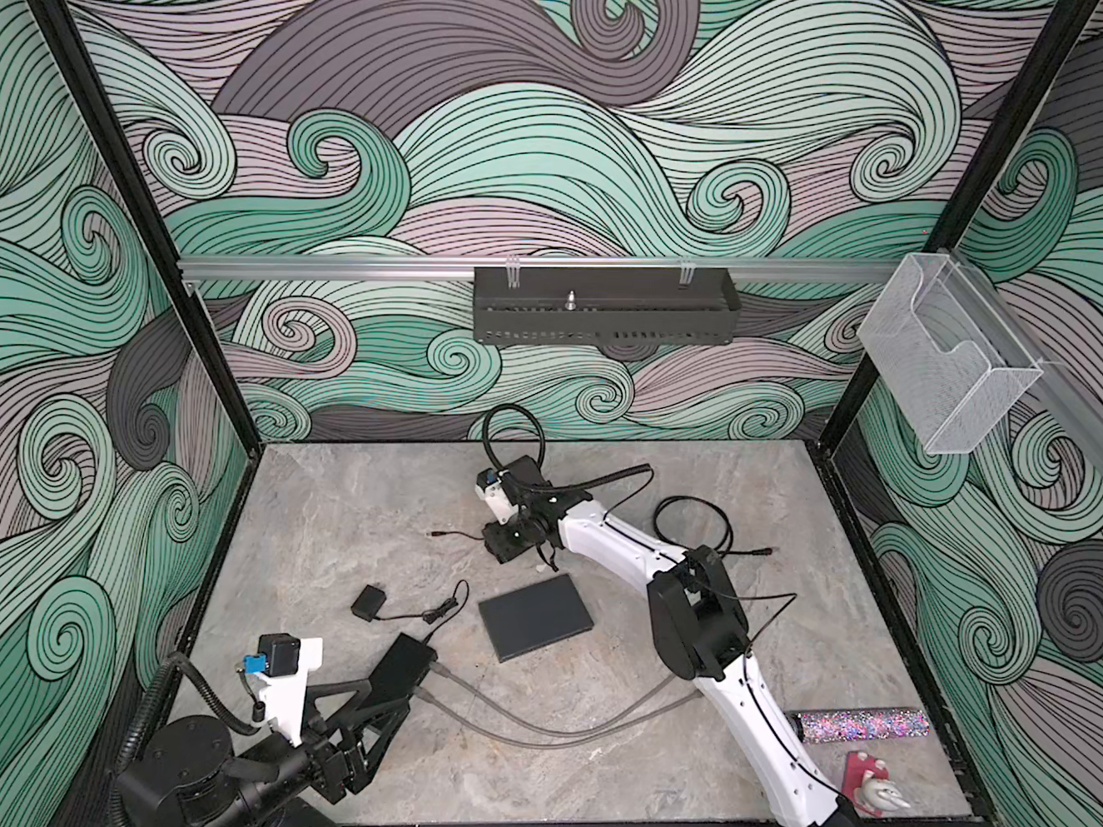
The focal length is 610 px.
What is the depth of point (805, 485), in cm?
119.4
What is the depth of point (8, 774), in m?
0.68
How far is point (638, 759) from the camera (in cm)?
85.0
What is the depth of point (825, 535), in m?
1.11
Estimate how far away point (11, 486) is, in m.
0.68
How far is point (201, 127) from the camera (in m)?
0.84
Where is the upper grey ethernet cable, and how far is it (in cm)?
(444, 672), 92.2 cm
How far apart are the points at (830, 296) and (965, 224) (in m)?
0.20
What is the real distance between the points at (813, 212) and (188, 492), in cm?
112.4
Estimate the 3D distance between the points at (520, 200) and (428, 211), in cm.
14.4
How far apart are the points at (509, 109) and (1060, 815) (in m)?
1.16
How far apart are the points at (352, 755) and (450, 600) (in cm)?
48.0
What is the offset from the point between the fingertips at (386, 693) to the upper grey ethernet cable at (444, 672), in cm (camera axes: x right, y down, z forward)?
2.2, 7.1, 30.9
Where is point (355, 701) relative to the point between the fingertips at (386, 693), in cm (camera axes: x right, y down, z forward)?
-3.5, 1.2, 1.2
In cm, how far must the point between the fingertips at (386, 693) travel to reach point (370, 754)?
7.0
